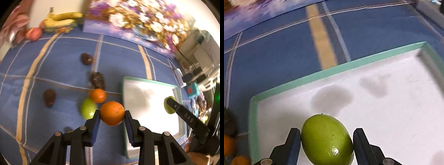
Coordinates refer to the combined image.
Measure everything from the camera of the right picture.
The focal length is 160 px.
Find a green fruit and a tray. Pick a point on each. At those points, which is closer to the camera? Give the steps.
Green fruit: pixel (327, 143), depth ≈ 10.3 cm
Tray: pixel (417, 100), depth ≈ 19.4 cm
Compare the depths: 10.3 < 19.4
Closer: green fruit
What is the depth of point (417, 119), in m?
0.182
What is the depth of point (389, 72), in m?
0.223
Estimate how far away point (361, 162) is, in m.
0.087
